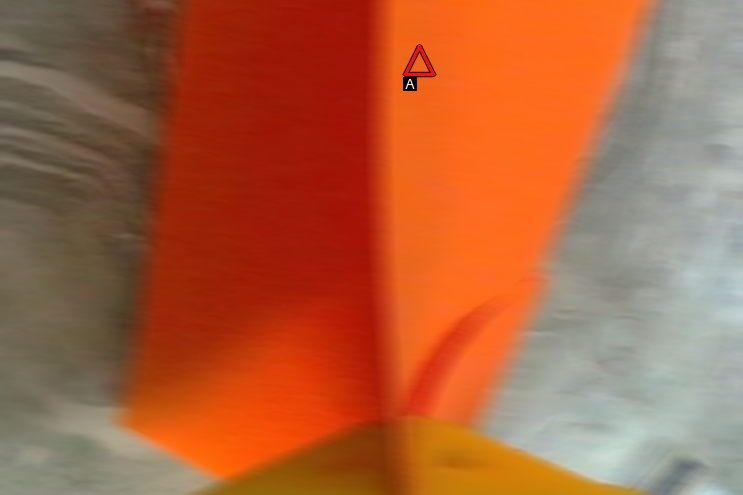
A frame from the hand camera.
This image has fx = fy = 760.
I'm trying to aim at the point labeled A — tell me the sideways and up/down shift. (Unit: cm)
0.2 right, 4.5 up

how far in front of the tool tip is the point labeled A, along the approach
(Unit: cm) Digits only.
2.1

